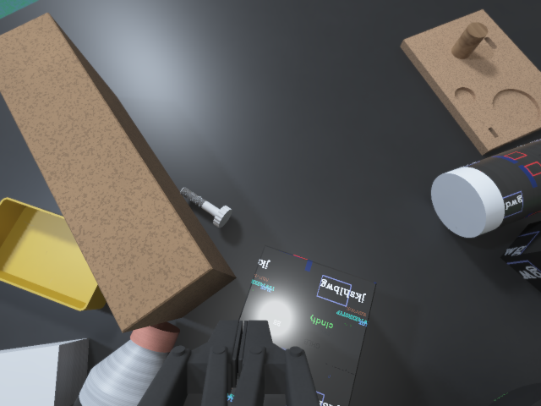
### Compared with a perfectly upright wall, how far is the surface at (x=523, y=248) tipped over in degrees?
0

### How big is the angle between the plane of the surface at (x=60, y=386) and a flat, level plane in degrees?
90

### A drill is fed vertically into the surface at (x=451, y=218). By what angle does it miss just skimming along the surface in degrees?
0

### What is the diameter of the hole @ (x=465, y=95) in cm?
2.0

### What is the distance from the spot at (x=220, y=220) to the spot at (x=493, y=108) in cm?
27.8

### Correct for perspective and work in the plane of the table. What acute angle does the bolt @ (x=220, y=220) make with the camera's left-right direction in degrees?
33

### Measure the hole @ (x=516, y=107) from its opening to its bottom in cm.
0.3

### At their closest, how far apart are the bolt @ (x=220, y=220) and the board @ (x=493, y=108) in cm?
23.5

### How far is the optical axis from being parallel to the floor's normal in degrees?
18

